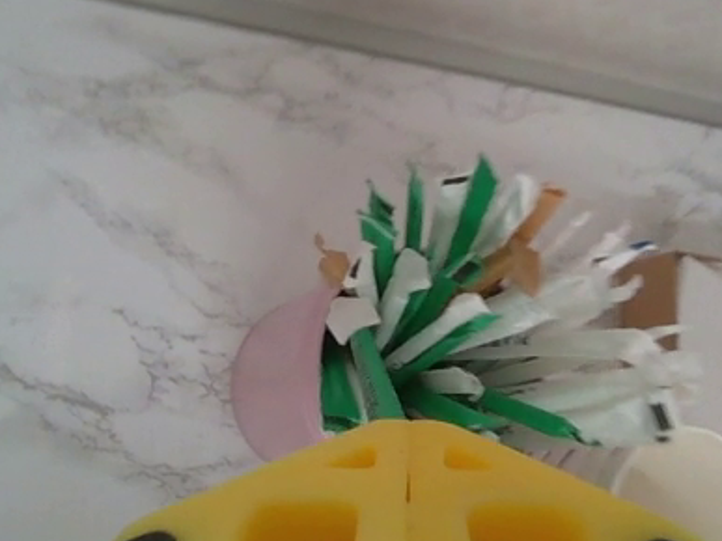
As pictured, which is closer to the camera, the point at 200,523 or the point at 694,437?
the point at 200,523

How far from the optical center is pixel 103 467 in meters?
0.392

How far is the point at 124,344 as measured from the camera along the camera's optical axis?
0.406 metres

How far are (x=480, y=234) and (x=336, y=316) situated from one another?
5.8 centimetres

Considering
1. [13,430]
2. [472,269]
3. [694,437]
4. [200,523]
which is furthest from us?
[13,430]

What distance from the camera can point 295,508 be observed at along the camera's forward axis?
0.236ft

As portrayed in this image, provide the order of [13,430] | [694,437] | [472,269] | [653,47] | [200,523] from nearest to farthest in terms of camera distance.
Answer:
[200,523], [472,269], [694,437], [13,430], [653,47]

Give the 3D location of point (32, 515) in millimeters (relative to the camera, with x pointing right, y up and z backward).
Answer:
(-163, -122, -376)

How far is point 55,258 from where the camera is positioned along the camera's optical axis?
0.400m

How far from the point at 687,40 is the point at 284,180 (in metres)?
0.317

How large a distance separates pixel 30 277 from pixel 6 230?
0.028 m

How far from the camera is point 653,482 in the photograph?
298mm

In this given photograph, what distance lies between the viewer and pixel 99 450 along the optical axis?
0.392 meters

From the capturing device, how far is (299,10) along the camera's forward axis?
48.0 centimetres

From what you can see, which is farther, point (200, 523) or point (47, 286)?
point (47, 286)

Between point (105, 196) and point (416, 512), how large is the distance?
382 mm

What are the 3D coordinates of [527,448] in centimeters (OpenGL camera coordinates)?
(6.3, -6.7, -27.5)

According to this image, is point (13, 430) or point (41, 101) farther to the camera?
point (41, 101)

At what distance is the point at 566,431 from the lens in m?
0.250

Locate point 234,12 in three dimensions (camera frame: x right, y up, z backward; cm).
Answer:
(-8.1, 16.6, -46.4)

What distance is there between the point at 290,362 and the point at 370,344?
106mm

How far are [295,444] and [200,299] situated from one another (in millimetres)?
124

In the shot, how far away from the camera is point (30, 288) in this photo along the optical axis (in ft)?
1.292
